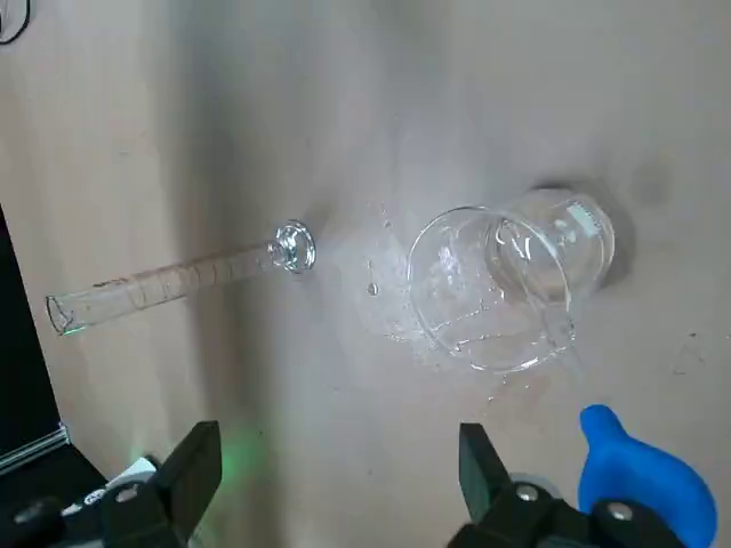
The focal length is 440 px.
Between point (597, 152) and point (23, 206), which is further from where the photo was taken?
point (23, 206)

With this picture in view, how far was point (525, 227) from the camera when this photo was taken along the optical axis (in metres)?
0.224

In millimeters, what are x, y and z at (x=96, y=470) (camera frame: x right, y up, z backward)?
(-796, -574, -1290)

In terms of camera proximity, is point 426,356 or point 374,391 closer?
point 426,356

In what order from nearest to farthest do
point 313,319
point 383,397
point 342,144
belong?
point 342,144 < point 383,397 < point 313,319

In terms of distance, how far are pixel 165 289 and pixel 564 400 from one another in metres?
0.338

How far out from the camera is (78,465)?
1.327m

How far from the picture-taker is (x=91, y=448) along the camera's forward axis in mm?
1241

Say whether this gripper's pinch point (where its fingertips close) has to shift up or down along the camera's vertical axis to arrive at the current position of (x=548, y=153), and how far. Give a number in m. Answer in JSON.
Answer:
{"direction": "up", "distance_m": 0.139}

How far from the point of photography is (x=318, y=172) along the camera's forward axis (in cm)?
44.2

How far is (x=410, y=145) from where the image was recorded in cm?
36.9

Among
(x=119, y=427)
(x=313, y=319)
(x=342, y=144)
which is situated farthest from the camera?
(x=119, y=427)

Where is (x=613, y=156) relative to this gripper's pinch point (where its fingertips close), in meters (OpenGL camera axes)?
(0.166, 0.131, -0.125)

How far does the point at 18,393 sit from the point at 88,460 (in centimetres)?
29.0

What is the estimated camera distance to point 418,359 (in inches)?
16.67

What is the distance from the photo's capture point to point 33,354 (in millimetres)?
1330

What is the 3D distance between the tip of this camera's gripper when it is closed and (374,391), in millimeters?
326

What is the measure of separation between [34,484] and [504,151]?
159.3cm

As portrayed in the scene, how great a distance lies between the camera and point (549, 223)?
0.756 feet

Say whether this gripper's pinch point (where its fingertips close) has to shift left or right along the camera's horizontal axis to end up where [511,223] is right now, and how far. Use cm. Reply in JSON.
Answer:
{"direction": "right", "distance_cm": 8.4}

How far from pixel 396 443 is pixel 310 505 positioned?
0.225 metres

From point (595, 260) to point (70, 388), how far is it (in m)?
1.409

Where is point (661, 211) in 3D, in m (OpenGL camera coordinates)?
(0.183, 0.040, -0.272)

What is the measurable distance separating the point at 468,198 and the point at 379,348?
7.24 inches

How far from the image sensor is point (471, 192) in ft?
1.139

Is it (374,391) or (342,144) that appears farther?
(374,391)

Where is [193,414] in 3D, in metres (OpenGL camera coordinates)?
(-0.304, -0.244, -0.772)
